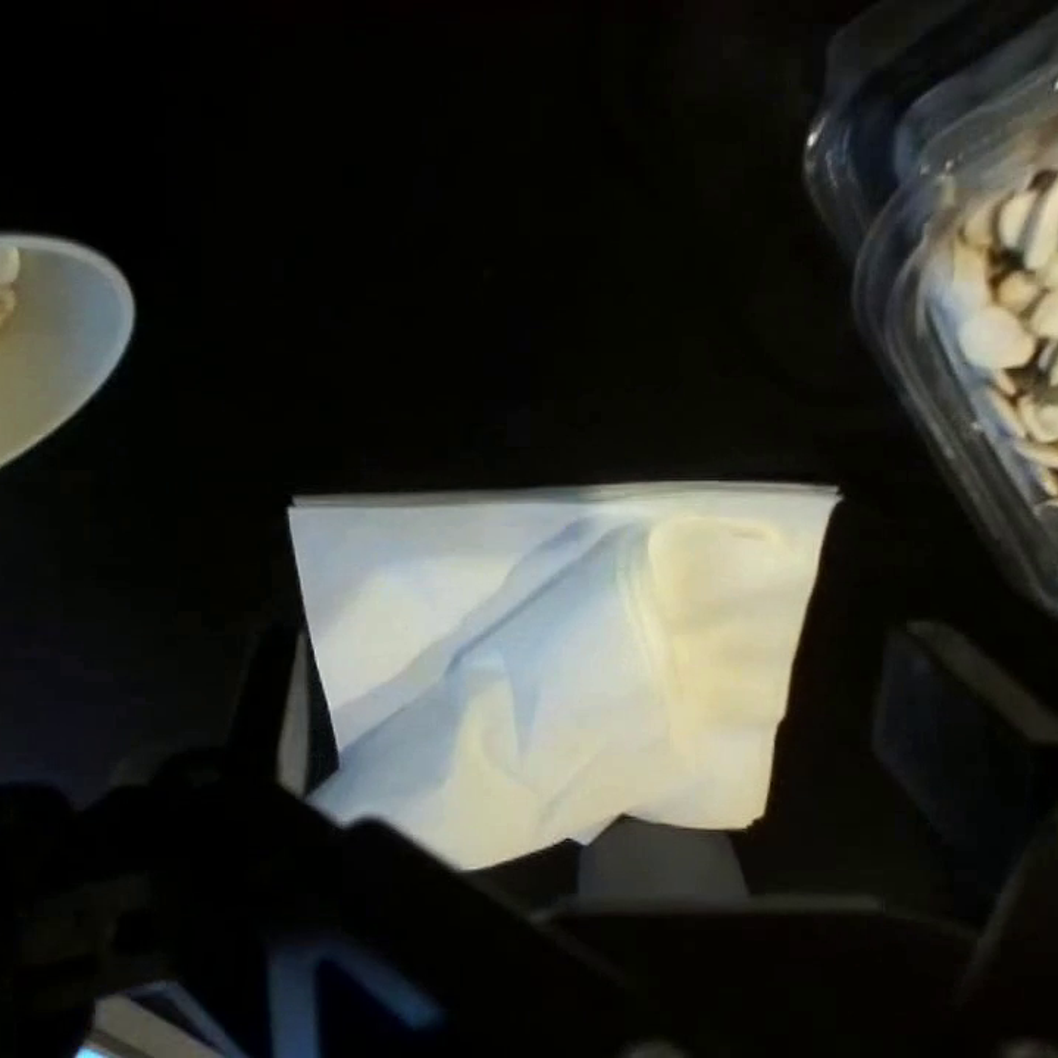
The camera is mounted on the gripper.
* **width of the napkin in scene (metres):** 0.172
